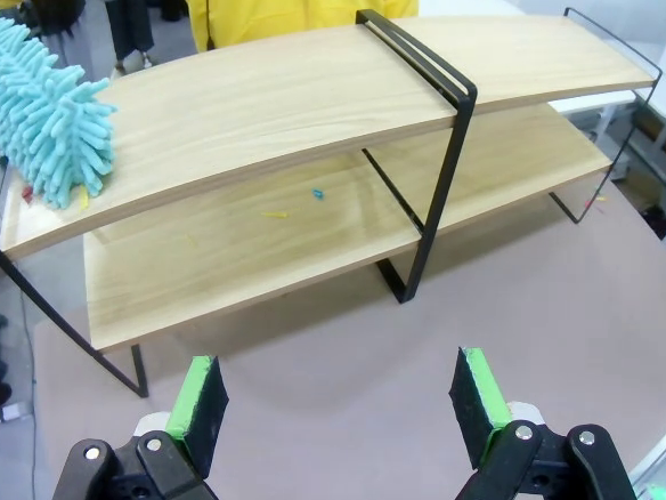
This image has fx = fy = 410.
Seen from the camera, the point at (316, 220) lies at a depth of 49.9 centimetres.
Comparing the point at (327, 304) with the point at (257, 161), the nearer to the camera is the point at (257, 161).
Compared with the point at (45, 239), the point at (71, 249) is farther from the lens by 131.6 centimetres.
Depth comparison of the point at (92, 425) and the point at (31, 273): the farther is the point at (31, 273).
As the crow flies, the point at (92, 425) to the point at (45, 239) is 36.2 centimetres.
